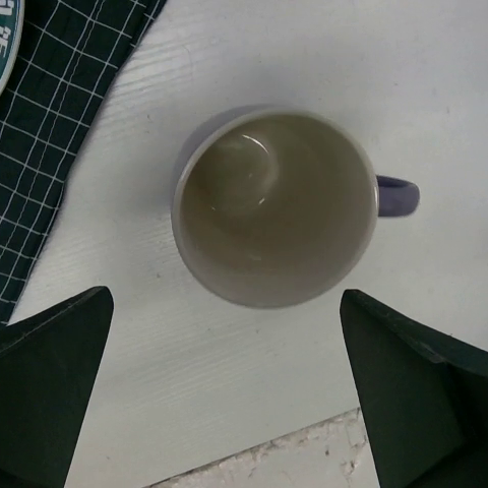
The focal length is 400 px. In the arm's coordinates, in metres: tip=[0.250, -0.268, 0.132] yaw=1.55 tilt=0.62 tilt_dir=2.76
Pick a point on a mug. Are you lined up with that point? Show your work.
Mug: pixel (275, 203)
Where the gripper would land if lowered vertically: (219, 281)
Gap right in the picture: about 0.047 m
Gap up in the picture: about 0.017 m
Picture right, in the arm's axes = (cos(yaw), sin(yaw)) = (cos(1.55), sin(1.55)) = (0.021, 1.000)
Picture up, in the arm's axes = (-sin(yaw), cos(yaw)) = (-1.000, 0.021)
Move = gap right * picture right + gap up * picture up = 0.047 * (0.021, 1.000) + 0.017 * (-1.000, 0.021) = (-0.016, 0.047) m
New position = tip + move = (0.250, -0.268) + (-0.016, 0.047) = (0.234, -0.221) m
Distance to move = sqrt((-0.016)^2 + 0.047^2) = 0.050 m
Lined up (within 0.02 m)? 0.050 >= 0.02, so no
